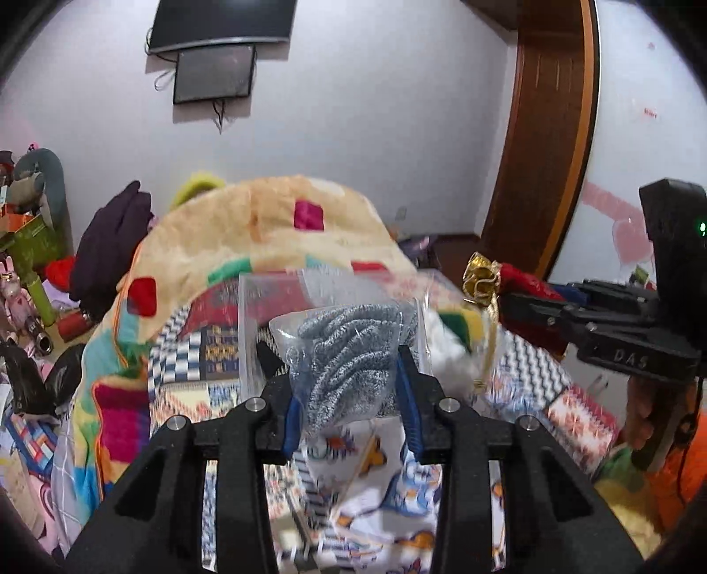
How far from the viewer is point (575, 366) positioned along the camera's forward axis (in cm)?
61.5

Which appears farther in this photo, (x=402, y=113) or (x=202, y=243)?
(x=402, y=113)

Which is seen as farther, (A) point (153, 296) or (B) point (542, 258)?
(B) point (542, 258)

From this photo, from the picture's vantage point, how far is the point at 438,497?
0.167 m

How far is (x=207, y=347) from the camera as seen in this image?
0.900 feet

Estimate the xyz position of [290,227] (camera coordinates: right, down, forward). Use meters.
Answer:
(-0.163, -0.147, 0.672)

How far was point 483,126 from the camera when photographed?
1700 mm

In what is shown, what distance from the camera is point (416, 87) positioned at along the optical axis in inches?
53.42

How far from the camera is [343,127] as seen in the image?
4.476 ft

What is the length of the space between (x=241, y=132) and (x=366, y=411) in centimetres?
147.3

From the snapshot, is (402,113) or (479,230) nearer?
(402,113)

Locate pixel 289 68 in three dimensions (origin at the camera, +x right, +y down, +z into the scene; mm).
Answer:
(-335, -1125, 1049)

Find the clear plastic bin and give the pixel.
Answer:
[252,318]

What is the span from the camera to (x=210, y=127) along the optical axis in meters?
1.074

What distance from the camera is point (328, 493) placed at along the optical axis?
16.6 centimetres

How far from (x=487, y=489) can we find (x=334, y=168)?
1633mm

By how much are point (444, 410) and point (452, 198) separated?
2182 mm

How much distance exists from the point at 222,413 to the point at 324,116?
1.507 meters
